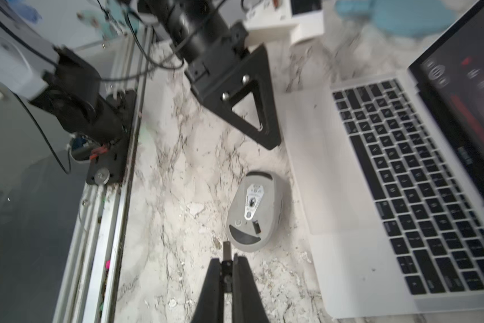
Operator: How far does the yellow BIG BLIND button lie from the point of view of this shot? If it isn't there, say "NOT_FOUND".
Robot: NOT_FOUND
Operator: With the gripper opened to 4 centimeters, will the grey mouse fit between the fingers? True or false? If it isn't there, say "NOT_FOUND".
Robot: false
